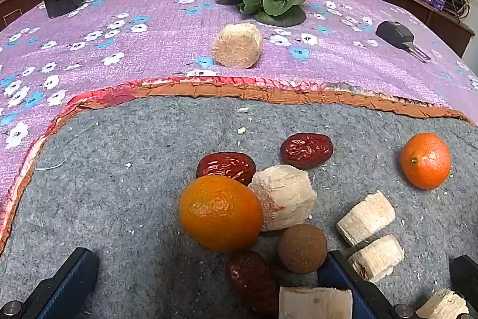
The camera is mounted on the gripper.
If this photo is mirrored horizontally, which side of the orange fruit seen at (222, 216) will the brown round fruit seen at (303, 243) be on, left or right?
A. right
B. left
B

If a push sent the red date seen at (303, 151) sliding away from the orange fruit seen at (222, 216), which direction would it head from the camera's viewpoint, right or left?
A. left
B. right
B

